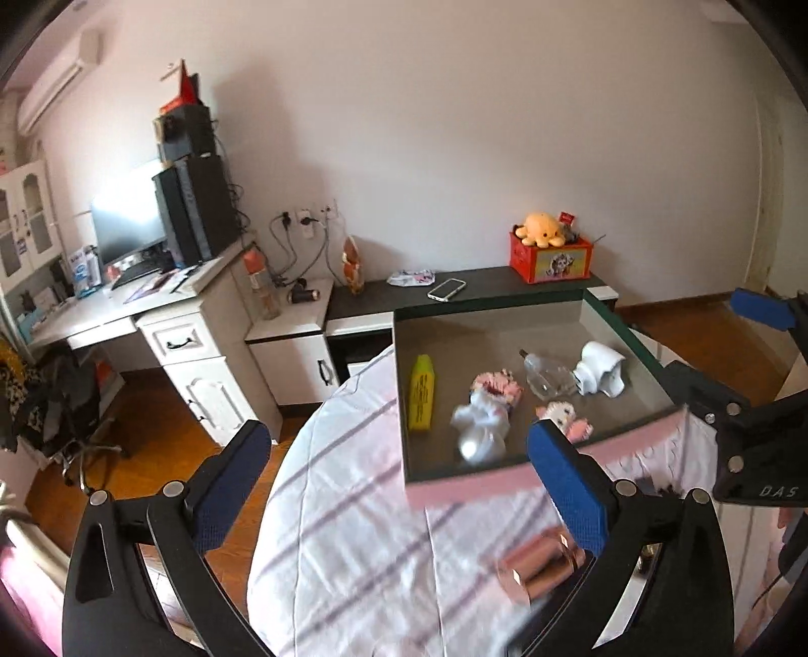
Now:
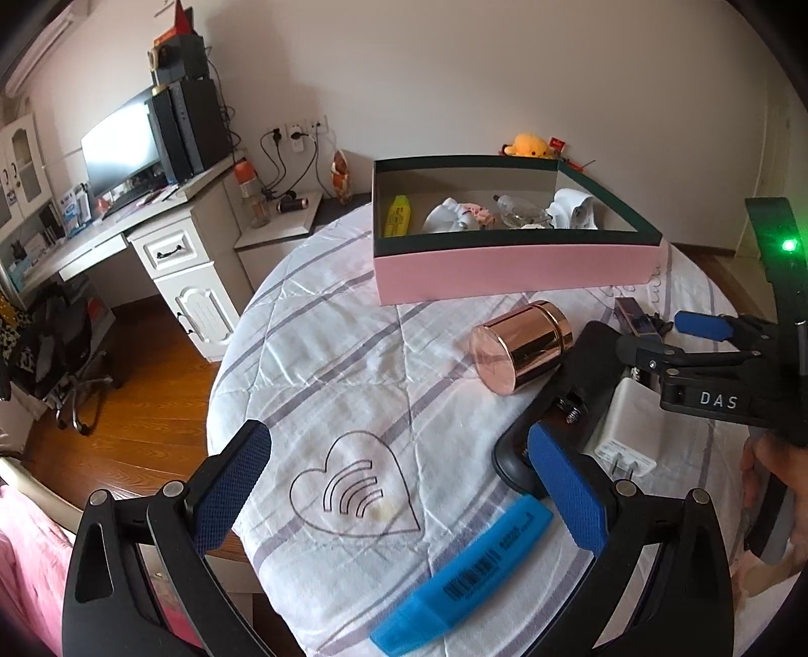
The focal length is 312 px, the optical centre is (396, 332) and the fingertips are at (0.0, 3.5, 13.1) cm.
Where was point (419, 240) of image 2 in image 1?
[448, 470]
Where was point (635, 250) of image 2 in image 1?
[656, 426]
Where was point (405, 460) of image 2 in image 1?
out of view
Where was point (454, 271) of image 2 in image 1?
[480, 486]
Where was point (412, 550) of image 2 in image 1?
out of view
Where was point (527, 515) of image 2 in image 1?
out of view
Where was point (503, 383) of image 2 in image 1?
[519, 593]
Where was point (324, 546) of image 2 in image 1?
out of view
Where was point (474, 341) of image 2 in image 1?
[497, 559]
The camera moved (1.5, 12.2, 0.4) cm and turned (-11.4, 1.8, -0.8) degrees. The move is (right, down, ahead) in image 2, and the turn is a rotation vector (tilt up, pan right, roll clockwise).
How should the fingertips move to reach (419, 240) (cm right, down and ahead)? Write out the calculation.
Same point in image 1: (448, 470)
Lens distortion: too large to triangulate
Depth by eye ≈ 21.4 cm
Right of the camera ≈ 1.6 cm
Down from the camera ≈ -6.5 cm
Offset = (right, down, depth) - fingertips = (1.6, -6.5, 21.4) - (0.0, 3.5, 13.1) = (1.6, -10.0, 8.3) cm
Between the fingers? no
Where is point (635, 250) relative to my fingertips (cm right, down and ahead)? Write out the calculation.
Same point in image 1: (656, 426)
Lens distortion: too large to triangulate
Depth by eye ≈ 21.8 cm
Right of the camera ≈ 22.1 cm
Down from the camera ≈ -7.6 cm
Offset = (right, down, depth) - fingertips = (22.1, -7.6, 21.8) - (0.0, 3.5, 13.1) = (22.1, -11.1, 8.7) cm
Between the fingers? no
